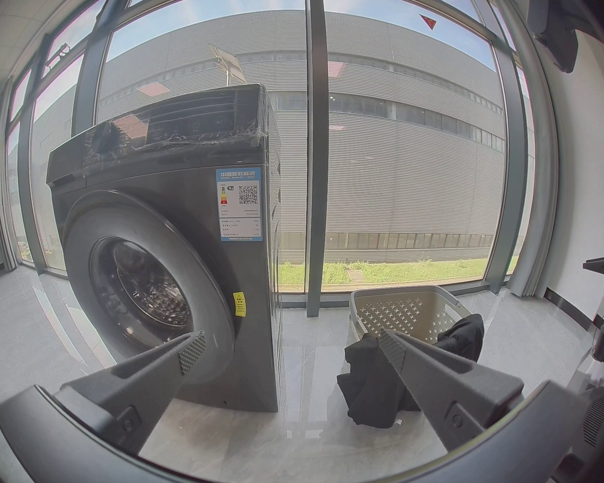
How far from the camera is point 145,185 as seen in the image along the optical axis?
23.7cm

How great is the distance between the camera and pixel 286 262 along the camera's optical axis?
3.306ft

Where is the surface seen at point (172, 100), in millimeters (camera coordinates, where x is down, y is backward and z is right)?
(-220, -204, -197)

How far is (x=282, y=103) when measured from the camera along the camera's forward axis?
2.479ft

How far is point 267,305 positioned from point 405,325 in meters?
0.625

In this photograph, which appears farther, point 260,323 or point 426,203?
point 426,203

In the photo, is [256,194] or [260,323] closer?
[256,194]

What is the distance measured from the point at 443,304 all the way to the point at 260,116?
78.0cm

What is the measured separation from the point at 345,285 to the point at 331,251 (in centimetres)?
24.3

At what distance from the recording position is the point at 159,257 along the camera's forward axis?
255 millimetres

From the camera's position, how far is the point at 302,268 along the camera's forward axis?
1.021m

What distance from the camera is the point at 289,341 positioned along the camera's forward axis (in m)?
0.804

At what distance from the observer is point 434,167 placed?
35.41 inches

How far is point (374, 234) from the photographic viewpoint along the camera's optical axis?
3.304ft

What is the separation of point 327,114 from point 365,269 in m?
0.836

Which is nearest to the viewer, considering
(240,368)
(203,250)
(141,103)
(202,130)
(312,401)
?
(202,130)

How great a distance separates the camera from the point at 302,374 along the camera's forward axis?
2.092ft

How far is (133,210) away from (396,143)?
1.087 m

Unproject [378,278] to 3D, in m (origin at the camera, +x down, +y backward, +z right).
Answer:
(0.225, -1.097, 0.472)

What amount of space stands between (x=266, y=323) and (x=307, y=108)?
35.46 inches

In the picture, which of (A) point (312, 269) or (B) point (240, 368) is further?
(A) point (312, 269)

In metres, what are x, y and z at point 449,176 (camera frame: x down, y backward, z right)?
(-0.384, -0.921, 0.893)

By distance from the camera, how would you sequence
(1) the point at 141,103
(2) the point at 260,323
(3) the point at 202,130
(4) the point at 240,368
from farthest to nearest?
(1) the point at 141,103 > (4) the point at 240,368 > (2) the point at 260,323 > (3) the point at 202,130
